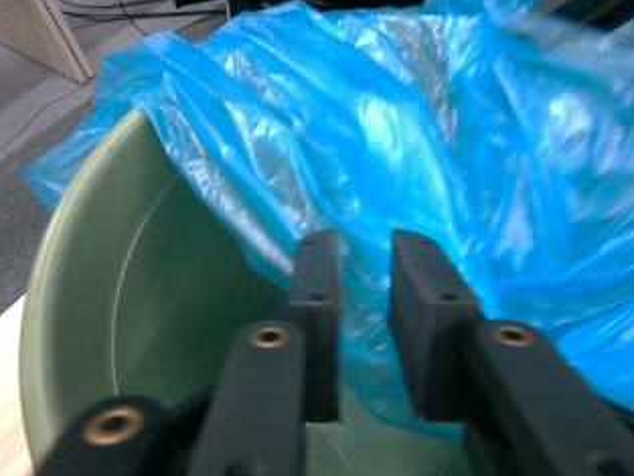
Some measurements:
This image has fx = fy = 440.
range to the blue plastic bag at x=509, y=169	155 mm
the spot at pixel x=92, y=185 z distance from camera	146 mm
